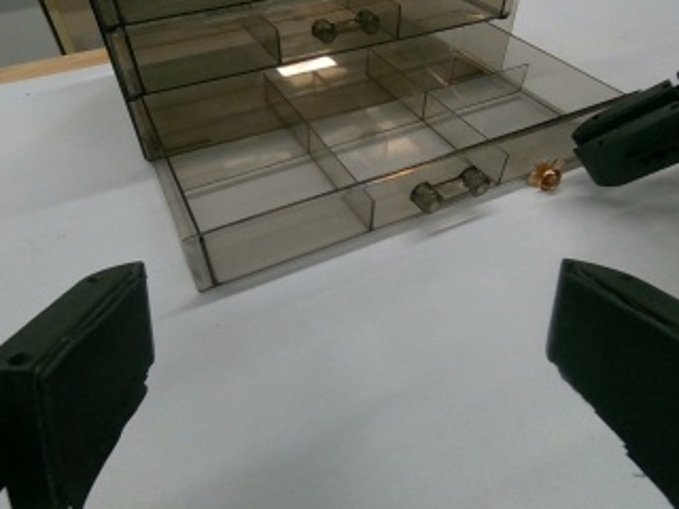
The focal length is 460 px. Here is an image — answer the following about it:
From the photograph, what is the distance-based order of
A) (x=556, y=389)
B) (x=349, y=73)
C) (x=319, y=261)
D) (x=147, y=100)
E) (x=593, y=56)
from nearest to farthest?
1. (x=556, y=389)
2. (x=319, y=261)
3. (x=147, y=100)
4. (x=349, y=73)
5. (x=593, y=56)

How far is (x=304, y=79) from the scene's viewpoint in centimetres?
25.3

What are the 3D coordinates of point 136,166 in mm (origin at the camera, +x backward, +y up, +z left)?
(-245, 49, 112)

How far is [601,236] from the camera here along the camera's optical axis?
8.24 inches

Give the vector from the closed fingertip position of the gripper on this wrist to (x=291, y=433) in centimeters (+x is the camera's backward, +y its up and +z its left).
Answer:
(-3.1, -4.9, 1.5)

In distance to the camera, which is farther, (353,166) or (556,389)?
(353,166)

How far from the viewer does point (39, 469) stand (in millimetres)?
58

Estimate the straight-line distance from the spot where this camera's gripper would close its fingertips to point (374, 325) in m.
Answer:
0.065

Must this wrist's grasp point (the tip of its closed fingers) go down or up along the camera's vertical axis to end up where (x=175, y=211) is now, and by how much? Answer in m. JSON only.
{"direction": "up", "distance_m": 0.029}

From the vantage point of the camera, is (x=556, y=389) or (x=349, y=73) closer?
(x=556, y=389)

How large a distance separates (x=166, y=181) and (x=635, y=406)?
8.42 inches

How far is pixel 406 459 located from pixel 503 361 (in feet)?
0.165

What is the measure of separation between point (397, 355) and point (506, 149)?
0.113 metres

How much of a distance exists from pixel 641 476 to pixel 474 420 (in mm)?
47

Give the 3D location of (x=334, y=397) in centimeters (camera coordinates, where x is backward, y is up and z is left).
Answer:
(-15.4, -4.8, 0.2)

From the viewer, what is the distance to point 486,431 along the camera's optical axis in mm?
147

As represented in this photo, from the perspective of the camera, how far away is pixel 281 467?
0.137m

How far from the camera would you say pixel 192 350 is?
0.165 meters

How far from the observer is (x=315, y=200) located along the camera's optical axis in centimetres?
17.9

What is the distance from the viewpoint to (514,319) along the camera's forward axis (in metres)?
0.177

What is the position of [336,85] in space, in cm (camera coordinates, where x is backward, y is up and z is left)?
(-26.5, 9.7, 0.2)

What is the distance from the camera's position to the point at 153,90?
219 mm

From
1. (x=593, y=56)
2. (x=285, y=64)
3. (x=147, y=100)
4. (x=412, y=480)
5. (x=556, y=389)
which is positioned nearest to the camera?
(x=412, y=480)

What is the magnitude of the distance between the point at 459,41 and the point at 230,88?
0.142 meters

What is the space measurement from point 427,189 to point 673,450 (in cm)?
14.5

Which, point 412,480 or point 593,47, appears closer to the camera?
point 412,480

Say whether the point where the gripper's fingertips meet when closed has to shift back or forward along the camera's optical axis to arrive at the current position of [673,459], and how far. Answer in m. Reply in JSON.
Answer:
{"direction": "back", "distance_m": 0.045}
